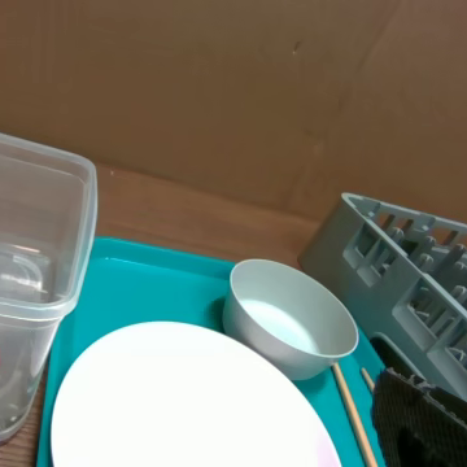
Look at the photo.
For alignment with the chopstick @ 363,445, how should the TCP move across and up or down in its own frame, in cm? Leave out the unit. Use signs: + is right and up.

[+14.3, -20.8]

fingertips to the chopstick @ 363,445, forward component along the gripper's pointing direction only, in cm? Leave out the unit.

14.2

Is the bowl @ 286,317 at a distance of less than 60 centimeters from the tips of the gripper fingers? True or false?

true

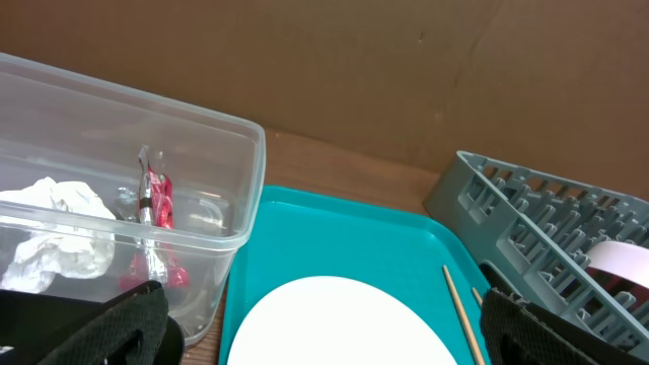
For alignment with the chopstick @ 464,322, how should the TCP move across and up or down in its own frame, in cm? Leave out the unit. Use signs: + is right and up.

[+14.5, -20.7]

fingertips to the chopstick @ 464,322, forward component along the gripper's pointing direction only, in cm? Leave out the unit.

17.1

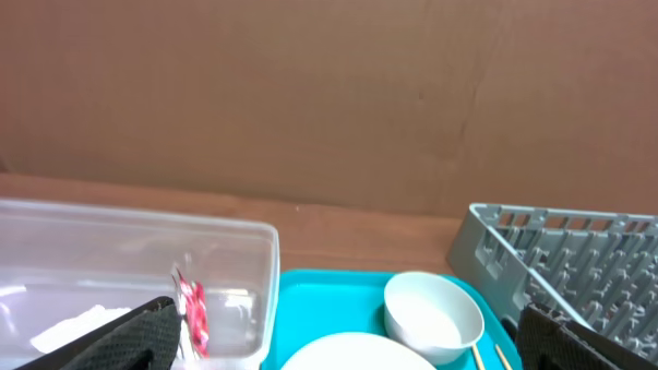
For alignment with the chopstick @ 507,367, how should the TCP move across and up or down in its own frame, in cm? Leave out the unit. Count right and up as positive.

[+18.6, -29.5]

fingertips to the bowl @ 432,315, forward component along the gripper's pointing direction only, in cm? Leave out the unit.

27.2

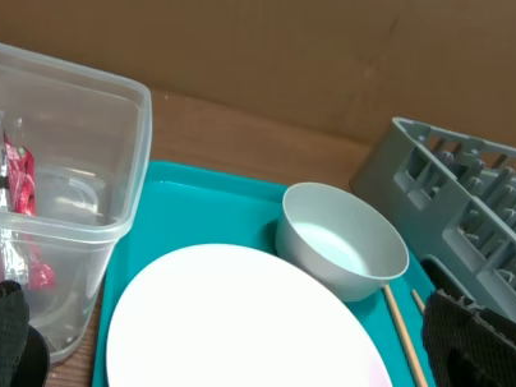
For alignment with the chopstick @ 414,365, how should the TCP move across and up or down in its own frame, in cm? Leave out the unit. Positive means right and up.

[+14.3, -20.9]

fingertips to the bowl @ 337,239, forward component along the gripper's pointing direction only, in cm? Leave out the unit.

26.4

